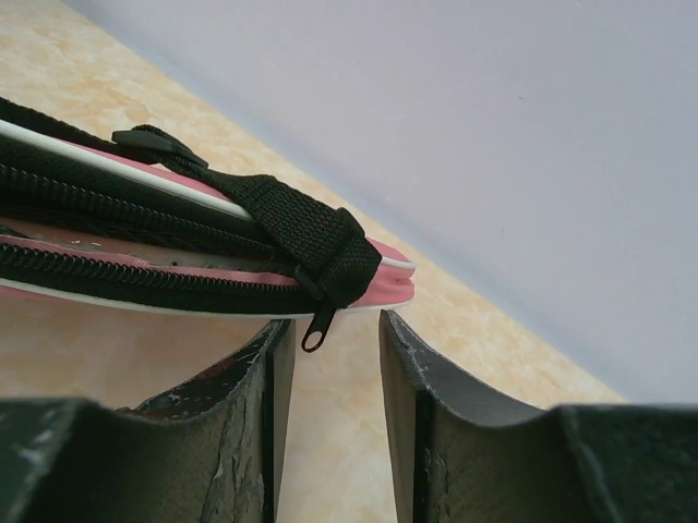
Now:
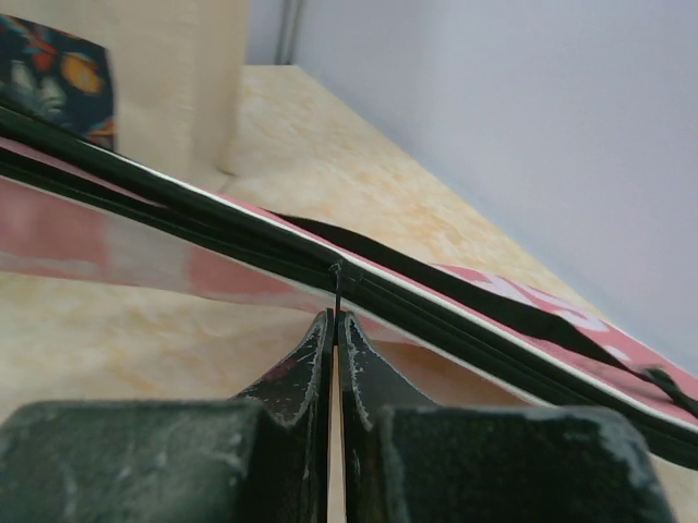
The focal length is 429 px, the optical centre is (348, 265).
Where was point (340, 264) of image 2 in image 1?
moved
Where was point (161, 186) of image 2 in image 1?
moved
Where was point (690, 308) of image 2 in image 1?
[400, 164]
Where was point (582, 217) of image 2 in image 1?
[289, 76]
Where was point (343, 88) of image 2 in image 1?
out of view
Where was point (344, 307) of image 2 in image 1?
moved
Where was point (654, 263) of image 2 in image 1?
[362, 119]
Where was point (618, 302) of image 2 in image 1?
[341, 171]
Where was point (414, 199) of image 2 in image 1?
[85, 72]
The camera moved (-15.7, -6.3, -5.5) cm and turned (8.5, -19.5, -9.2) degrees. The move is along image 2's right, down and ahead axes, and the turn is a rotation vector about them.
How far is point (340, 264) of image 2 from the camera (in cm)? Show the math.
Match in image 1: it moved, so can't triangulate
Depth by eye: about 13.9 cm
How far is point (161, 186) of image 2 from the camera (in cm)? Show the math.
Match in image 1: it moved, so can't triangulate
Depth by eye: about 11.9 cm
